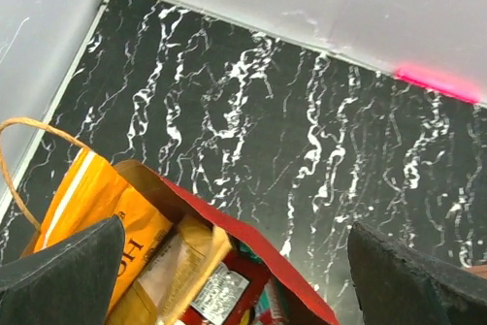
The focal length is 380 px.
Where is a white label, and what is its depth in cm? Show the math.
Position in the image: (224, 287)
Edge pixels: (205, 316), (235, 272)
Apparent size = √((235 − 205)² + (316 − 272)²) = 53 px
Actual size ≈ 5.0 cm
Depth = focal length × actual size ÷ apparent size = 380 × 5.0 ÷ 53 = 35.8 cm
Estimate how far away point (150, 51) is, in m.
0.614
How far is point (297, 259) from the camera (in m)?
0.544
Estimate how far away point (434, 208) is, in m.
0.605
